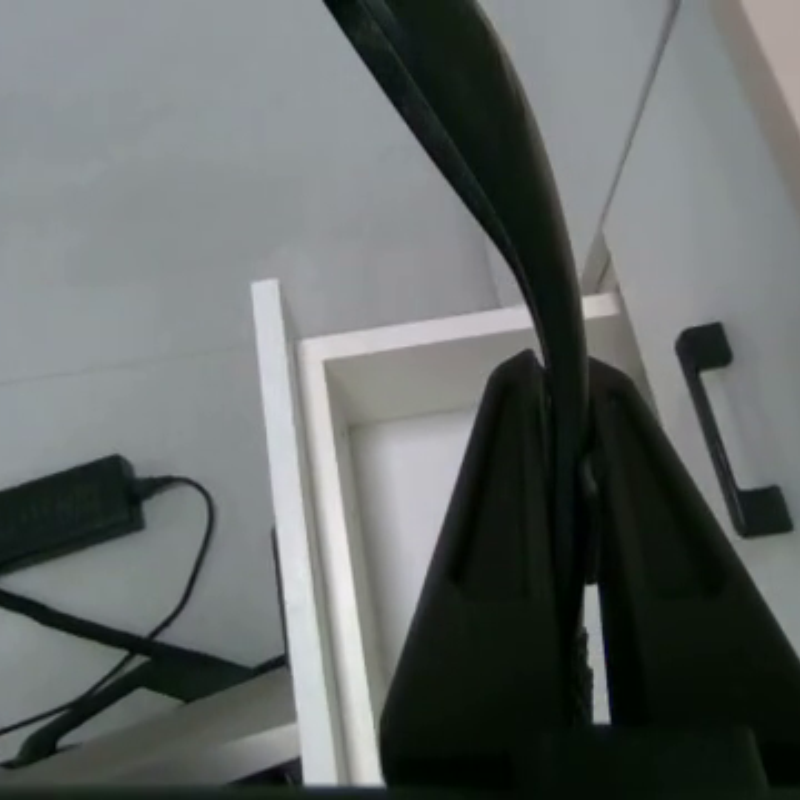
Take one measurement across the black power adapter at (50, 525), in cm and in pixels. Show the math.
Physical span ≈ 9.8 cm
Opposite edges: (36, 481), (59, 553)
Span in the image = sqrt((59 - 36)^2 + (553 - 481)^2) = 76 px
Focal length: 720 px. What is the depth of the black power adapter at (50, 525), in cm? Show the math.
Depth = focal length * physical span / span in the image = 720 * 9.8 / 76 = 92.8 cm
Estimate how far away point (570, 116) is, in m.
0.549
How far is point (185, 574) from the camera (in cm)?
91.1
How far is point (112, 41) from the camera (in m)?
1.180
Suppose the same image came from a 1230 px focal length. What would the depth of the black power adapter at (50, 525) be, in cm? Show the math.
Depth = focal length * physical span / span in the image = 1230 * 9.8 / 76 = 158.6 cm
